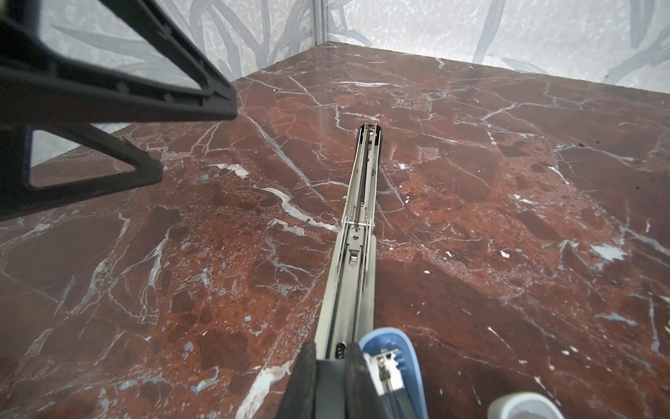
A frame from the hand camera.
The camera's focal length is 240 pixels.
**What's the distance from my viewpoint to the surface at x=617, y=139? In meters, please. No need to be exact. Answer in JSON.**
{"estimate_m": 0.30}

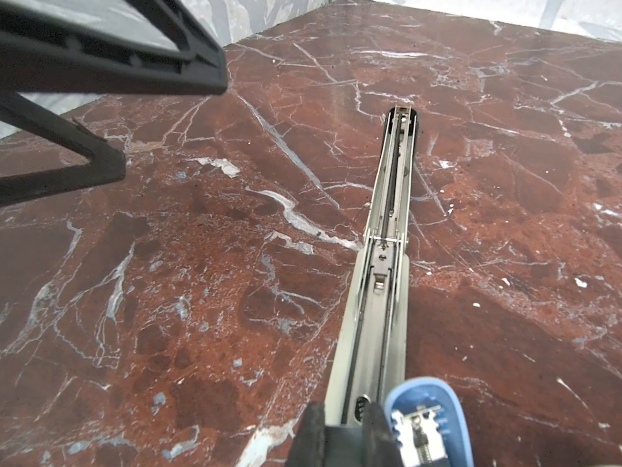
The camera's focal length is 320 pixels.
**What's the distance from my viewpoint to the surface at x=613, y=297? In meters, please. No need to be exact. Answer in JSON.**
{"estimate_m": 0.17}

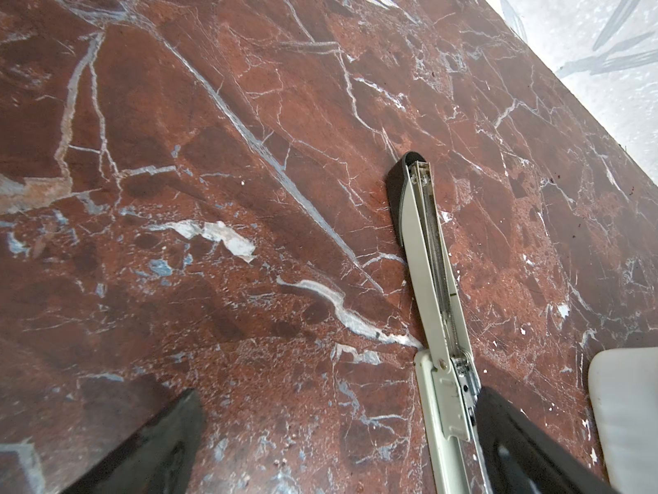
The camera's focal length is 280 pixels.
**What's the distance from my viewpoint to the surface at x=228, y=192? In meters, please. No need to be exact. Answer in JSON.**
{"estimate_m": 0.17}

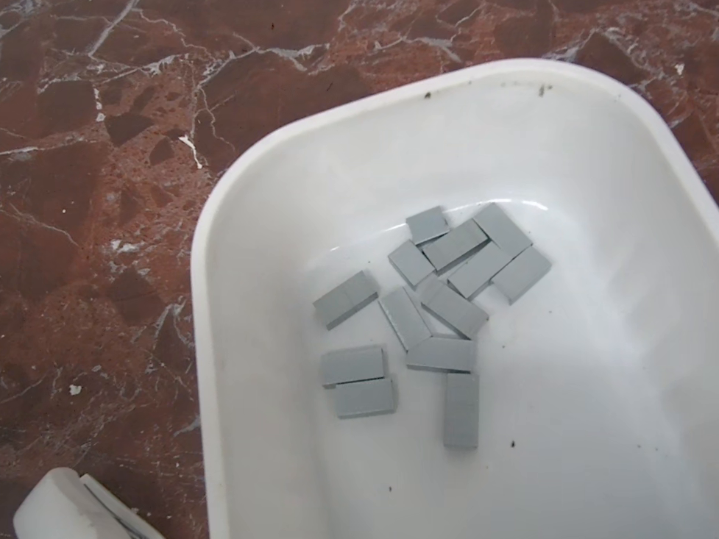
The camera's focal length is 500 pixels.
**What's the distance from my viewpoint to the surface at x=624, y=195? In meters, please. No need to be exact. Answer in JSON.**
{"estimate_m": 0.18}

